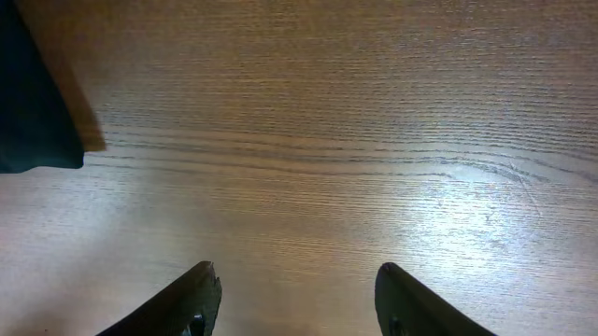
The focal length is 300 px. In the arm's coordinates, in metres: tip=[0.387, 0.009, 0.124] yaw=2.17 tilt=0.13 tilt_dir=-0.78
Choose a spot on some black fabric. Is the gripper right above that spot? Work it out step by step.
Black fabric: at (40, 141)
Going straight down, the gripper lands at: (321, 134)
Error right in the image: about -0.221 m
Error up in the image: about -0.013 m
Image right, in the arm's axes = (cos(yaw), sin(yaw)) = (cos(2.17), sin(2.17)) = (-0.564, 0.826)
Image up, in the arm's axes = (-sin(yaw), cos(yaw)) = (-0.826, -0.564)
Move = error right * image right + error up * image up = -0.221 * (-0.564, 0.826) + (-0.013) * (-0.826, -0.564) = (0.135, -0.175) m
Target = tip + move = (0.387, 0.009) + (0.135, -0.175) = (0.522, -0.166) m
Length of the move = sqrt(0.135^2 + (-0.175)^2) = 0.221 m
Lined up (within 0.02 m)? 0.221 >= 0.02, so no
